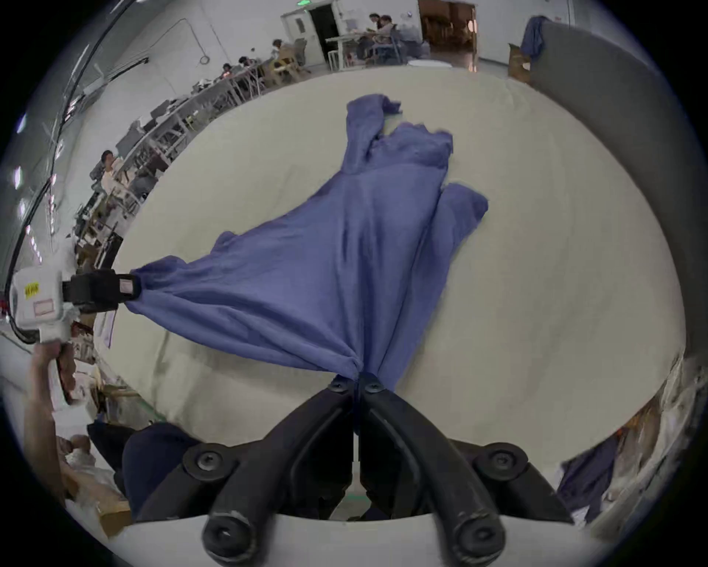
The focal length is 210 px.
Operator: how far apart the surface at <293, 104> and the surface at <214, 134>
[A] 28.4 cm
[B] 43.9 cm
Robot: B
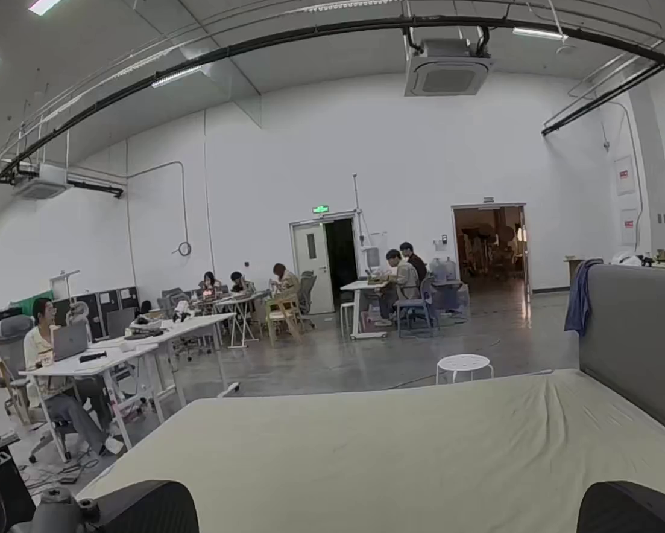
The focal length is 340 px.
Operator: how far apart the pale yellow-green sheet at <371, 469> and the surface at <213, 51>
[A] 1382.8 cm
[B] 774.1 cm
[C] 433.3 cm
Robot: C
